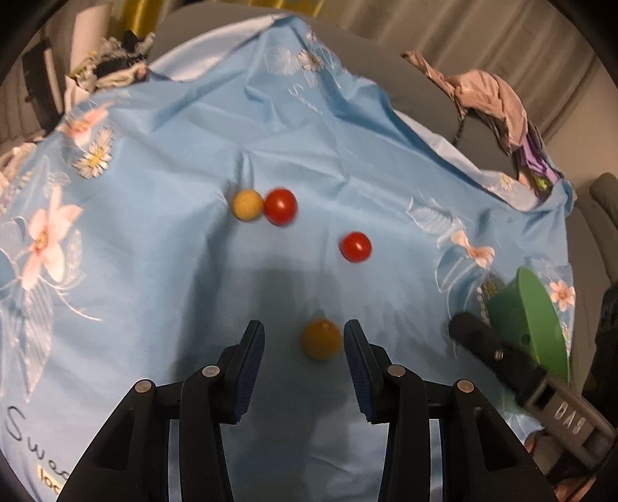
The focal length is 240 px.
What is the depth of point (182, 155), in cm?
18.3
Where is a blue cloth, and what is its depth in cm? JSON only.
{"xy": [131, 274], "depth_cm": 13.2}
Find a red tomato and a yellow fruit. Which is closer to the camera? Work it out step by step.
Red tomato: pixel (280, 204), depth: about 18.8 cm
Yellow fruit: pixel (320, 340), depth: about 14.3 cm
Compare the depths: 14.3 < 18.8
Answer: yellow fruit
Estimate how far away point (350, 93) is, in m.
0.36
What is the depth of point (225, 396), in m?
0.07
